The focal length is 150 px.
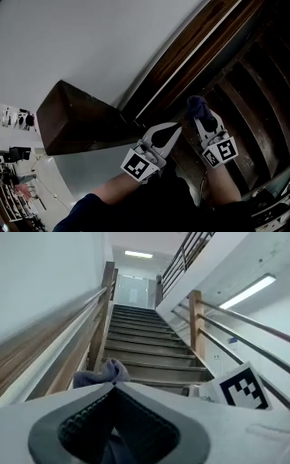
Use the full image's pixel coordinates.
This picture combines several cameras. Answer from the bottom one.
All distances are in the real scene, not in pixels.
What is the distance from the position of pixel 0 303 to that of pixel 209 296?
3.236m

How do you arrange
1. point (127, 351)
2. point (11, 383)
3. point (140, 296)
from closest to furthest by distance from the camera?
point (11, 383), point (127, 351), point (140, 296)

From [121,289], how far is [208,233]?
4661 millimetres

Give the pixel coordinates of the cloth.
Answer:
[98,379]

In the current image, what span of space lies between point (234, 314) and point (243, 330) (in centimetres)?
177.9

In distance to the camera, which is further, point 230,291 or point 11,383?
point 230,291

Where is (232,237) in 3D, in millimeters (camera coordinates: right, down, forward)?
(1037, -1144, 1285)

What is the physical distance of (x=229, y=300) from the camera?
2.357 m

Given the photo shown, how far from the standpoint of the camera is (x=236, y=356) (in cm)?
144.6

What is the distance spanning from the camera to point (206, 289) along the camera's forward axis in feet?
7.261

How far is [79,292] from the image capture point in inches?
33.78

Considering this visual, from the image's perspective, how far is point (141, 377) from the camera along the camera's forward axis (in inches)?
61.04

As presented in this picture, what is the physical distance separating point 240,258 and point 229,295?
1.295 m

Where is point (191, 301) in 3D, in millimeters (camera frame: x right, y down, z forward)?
(747, -703, 2285)

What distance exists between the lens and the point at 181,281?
2.657 metres

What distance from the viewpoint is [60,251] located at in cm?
43.5

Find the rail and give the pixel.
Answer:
[63, 338]

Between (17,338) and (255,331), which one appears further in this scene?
(255,331)

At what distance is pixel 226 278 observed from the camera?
218.3 cm
